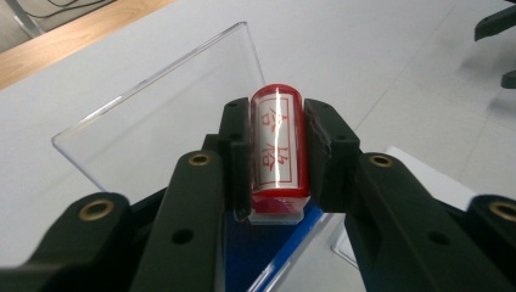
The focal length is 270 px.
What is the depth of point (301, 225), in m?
0.183
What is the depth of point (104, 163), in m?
0.224
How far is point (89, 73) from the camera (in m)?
0.287
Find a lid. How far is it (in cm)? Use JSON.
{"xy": [164, 114], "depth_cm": 25.2}
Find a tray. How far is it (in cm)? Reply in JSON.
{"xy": [256, 256], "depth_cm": 17.2}
